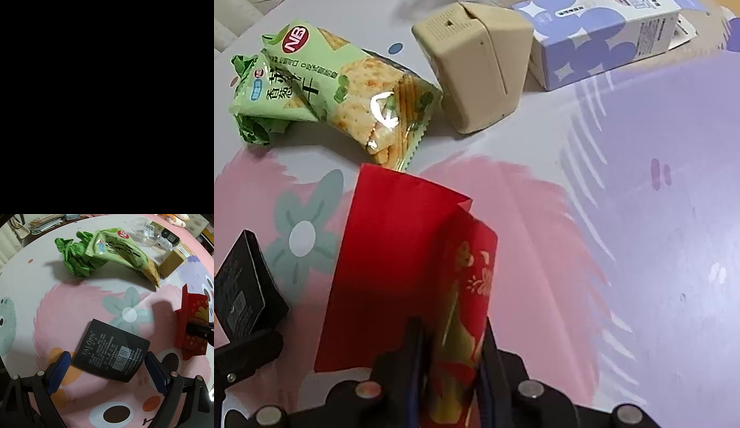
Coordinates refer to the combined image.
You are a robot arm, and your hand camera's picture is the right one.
The spot at pixel (653, 374) has a depth from the camera of 11.0 cm.
Measured from the camera, the cartoon-printed tablecloth @ (685, 193) is 12.8 cm away.
The camera is separated from the beige box @ (477, 59) by 11.6 cm.
